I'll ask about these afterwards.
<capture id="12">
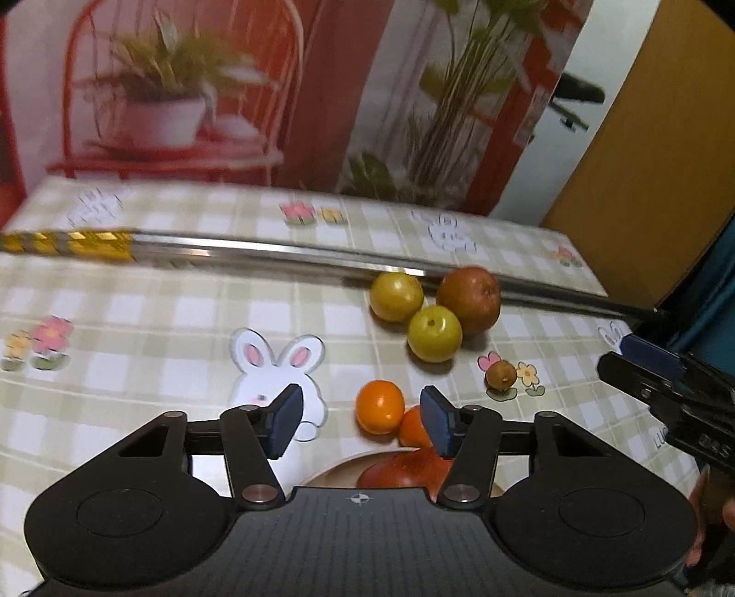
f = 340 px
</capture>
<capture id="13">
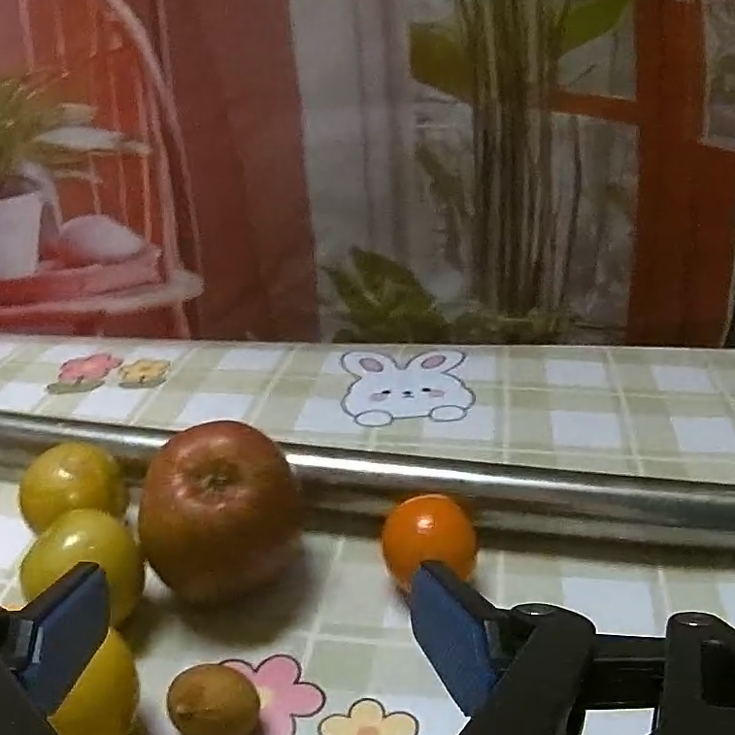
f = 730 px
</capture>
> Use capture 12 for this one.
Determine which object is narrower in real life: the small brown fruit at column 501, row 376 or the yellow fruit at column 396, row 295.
small brown fruit
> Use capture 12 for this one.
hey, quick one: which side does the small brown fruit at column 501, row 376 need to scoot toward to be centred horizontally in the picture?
left
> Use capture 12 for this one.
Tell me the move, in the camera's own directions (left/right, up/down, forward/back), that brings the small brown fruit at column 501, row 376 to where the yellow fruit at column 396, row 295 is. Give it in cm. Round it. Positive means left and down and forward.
+9, -7, +0
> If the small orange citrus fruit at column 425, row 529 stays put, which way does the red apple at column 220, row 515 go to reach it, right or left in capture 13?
right
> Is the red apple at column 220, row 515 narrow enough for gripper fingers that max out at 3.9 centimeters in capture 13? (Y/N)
N.
